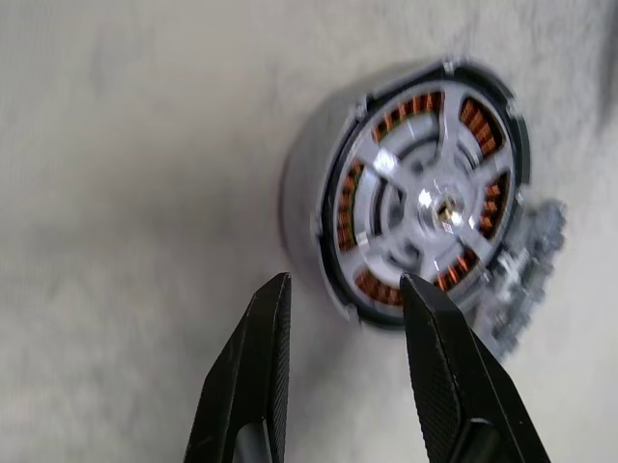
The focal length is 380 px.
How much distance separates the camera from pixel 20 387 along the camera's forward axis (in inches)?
3.45

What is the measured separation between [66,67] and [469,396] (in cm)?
10.0

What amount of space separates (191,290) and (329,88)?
6.8cm

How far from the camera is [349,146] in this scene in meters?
0.103

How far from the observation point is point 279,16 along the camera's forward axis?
0.321 feet

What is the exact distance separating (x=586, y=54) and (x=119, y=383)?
22.9 cm

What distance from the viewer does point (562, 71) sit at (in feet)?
0.552

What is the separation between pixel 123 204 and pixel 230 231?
2.8 cm

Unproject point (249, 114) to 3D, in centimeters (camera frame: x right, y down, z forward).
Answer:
(-1.5, -3.1, 9.9)

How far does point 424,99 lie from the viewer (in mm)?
111

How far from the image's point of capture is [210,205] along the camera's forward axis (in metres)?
0.100

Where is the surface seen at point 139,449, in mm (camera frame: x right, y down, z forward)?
(-46, 61, 105)

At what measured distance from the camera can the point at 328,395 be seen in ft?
0.444

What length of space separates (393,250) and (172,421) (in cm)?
8.2

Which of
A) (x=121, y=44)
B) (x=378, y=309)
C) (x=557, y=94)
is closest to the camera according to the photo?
(x=121, y=44)

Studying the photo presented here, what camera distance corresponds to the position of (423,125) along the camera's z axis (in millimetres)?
112

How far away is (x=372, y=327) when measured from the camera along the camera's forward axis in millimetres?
130

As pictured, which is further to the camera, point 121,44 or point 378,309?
point 378,309

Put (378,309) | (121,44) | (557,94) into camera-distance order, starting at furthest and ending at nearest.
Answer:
1. (557,94)
2. (378,309)
3. (121,44)

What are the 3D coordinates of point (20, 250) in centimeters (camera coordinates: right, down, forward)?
(-6.2, 0.4, 8.2)

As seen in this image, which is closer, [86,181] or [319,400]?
[86,181]

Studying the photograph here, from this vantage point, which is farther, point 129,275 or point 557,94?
point 557,94

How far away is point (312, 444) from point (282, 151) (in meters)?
0.106
